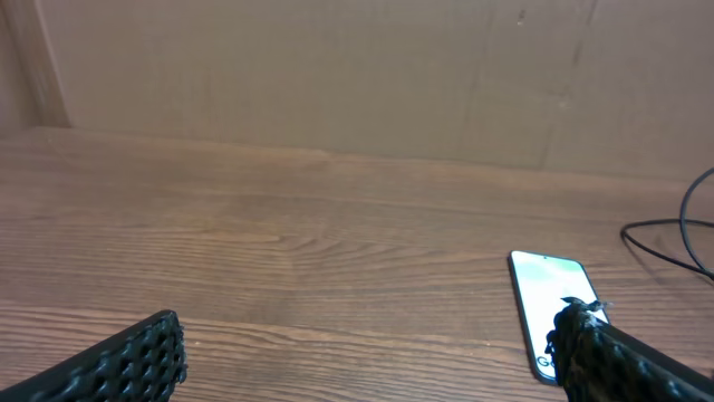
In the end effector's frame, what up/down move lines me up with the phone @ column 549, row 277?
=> 0.158 meters down.
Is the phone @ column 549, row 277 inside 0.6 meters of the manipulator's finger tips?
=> Yes.
